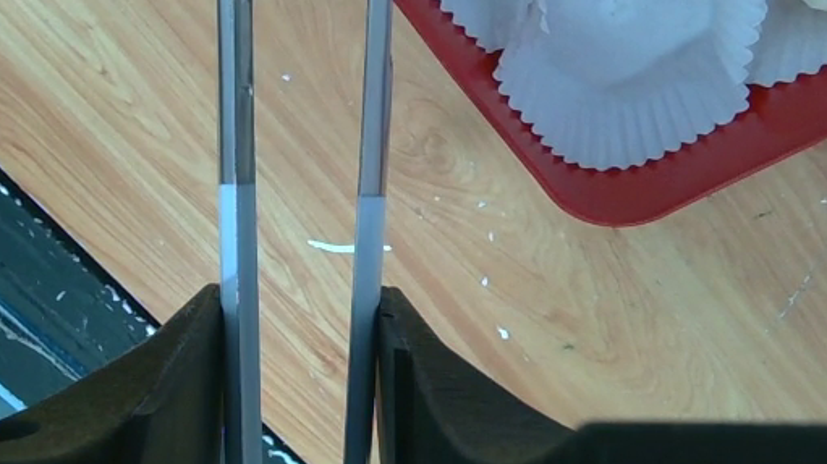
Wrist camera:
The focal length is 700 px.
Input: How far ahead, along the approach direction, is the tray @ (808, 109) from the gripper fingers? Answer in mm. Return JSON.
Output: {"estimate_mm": 47}
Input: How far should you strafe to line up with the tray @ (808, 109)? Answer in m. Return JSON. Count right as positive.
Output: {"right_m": 0.122}
